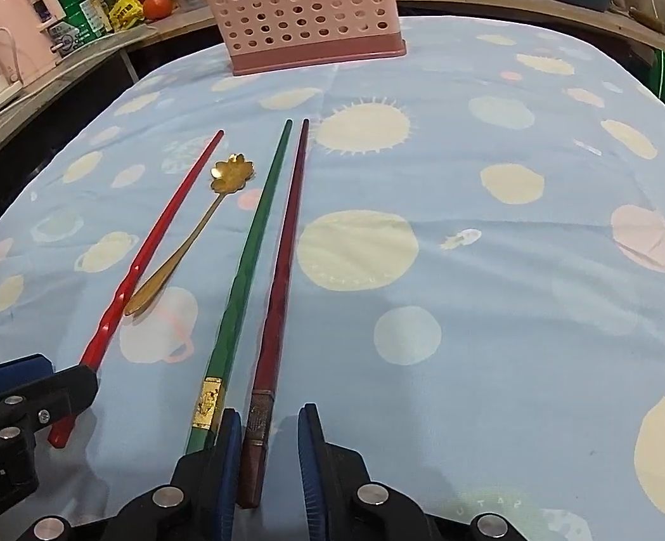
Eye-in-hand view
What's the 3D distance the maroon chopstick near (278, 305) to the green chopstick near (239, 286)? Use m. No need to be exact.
I'd say 0.02 m.
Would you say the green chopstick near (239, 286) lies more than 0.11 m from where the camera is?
Yes
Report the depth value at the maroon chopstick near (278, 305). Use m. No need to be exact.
It's 0.16 m away.
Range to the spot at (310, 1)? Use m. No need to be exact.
Its depth is about 0.31 m.
